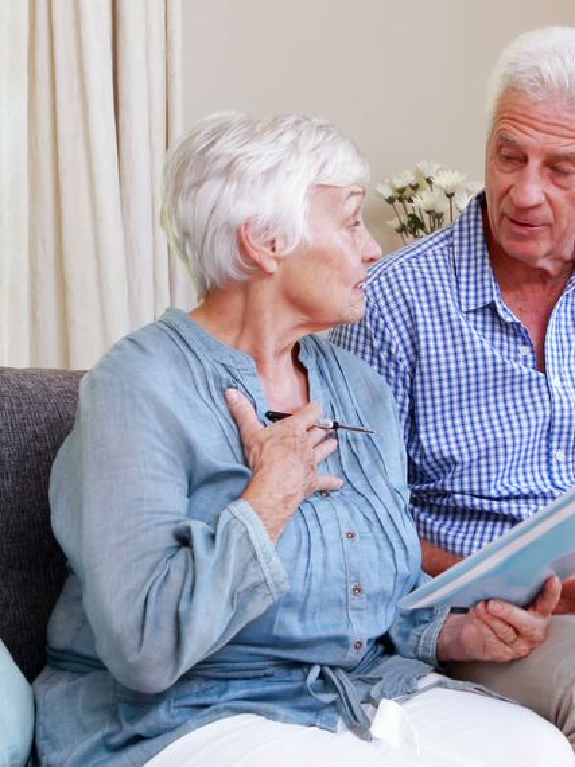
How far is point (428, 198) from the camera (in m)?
3.270
